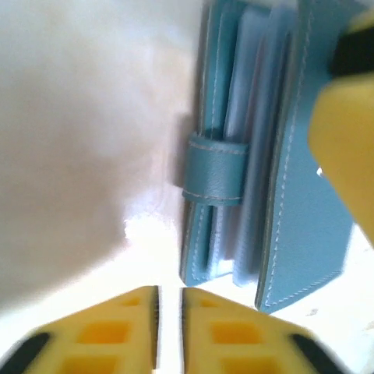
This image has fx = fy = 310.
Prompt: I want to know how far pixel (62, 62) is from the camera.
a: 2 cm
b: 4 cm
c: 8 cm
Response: c

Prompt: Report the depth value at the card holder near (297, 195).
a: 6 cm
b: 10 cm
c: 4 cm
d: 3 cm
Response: b

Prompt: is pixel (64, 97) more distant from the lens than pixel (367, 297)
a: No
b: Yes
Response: a

